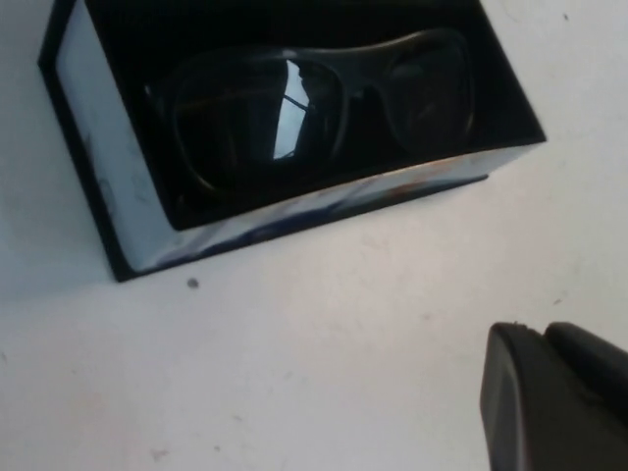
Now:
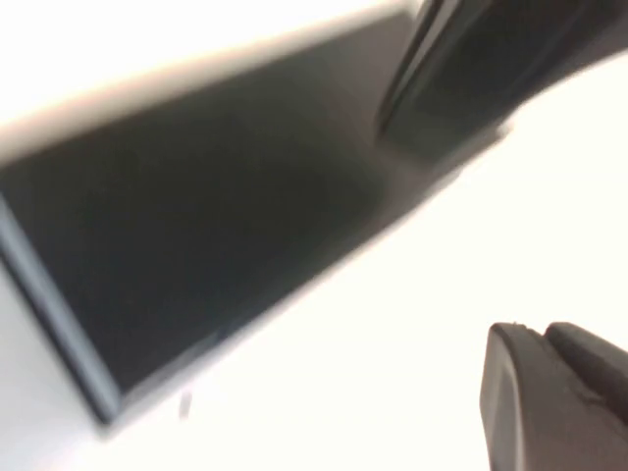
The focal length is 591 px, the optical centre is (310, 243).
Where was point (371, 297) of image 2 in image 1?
[373, 237]
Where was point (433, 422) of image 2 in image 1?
[406, 366]
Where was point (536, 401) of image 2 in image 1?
on the gripper
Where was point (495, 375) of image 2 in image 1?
on the gripper
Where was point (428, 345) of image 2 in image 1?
[417, 296]
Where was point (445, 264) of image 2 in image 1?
[449, 226]
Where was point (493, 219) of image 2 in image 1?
[502, 197]
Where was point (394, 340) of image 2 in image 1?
[387, 283]
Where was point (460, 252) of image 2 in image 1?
[465, 219]
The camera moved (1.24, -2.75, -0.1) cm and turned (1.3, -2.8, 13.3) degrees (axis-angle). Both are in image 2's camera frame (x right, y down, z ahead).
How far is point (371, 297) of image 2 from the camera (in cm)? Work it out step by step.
Match in image 1: (373, 237)
Lens distortion: small
Corrected for the turn = (373, 237) rotated by (-1.3, 2.8, -13.3) degrees = (401, 233)
Disparity in y = 233 - 297 = -64 px
Pixels from centre = 233 - 243 = -10 px
Depth = (focal length · move down - pixels from centre · move ahead) / disparity = (591 · (-2.75) - (-10) · (-0.1)) / (-64) = (-1625.25 - 1) / (-64) = -1626.25 / (-64) = 25.4 cm
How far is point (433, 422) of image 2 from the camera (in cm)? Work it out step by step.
Match in image 1: (406, 366)
Lens distortion: small
Corrected for the turn = (406, 366) rotated by (-1.3, 2.8, -13.3) degrees = (464, 352)
Disparity in y = 352 - 422 = -70 px
Pixels from centre = 352 - 243 = 109 px
Depth = (focal length · move down - pixels from centre · move ahead) / disparity = (591 · (-2.75) - 109 · (-0.1)) / (-70) = (-1625.25 - (-10.9)) / (-70) = -1614.35 / (-70) = 23.1 cm
